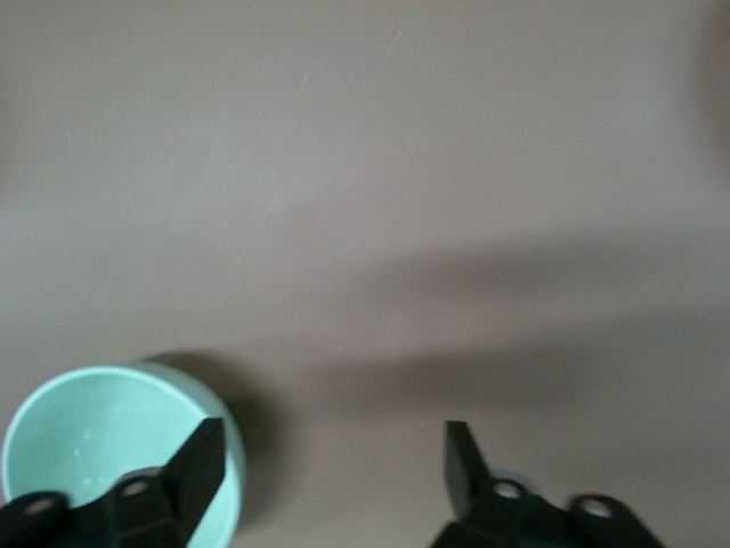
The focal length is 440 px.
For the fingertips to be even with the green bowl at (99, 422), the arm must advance 11.2 centimetres.
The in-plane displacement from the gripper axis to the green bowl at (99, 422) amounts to 15.9 centimetres to the left and 4.7 centimetres down.
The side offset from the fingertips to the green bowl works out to 15.9 centimetres to the left.
